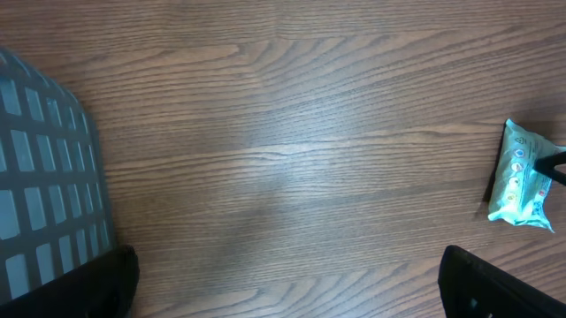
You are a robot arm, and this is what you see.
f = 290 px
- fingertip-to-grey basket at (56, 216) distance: 19 centimeters.
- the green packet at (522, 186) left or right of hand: Right.
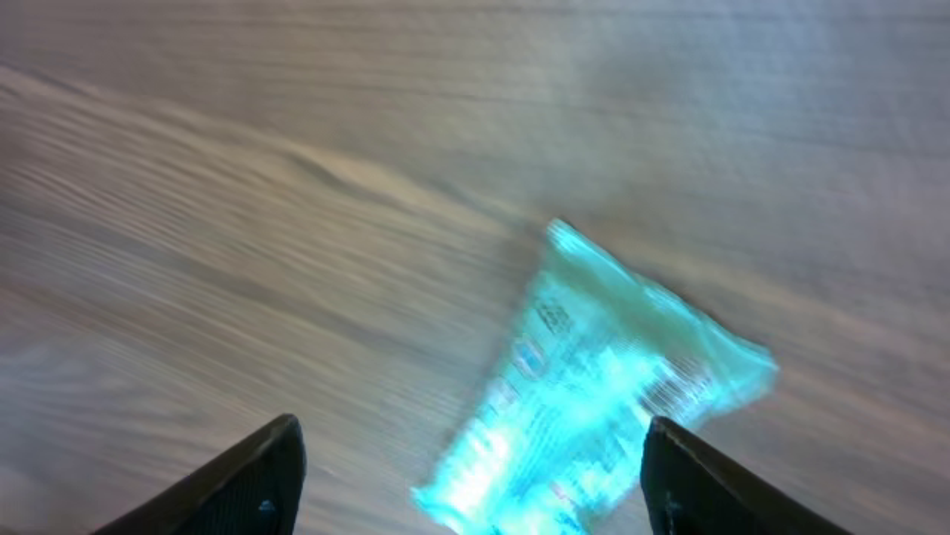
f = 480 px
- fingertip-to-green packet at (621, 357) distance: 11 centimeters.
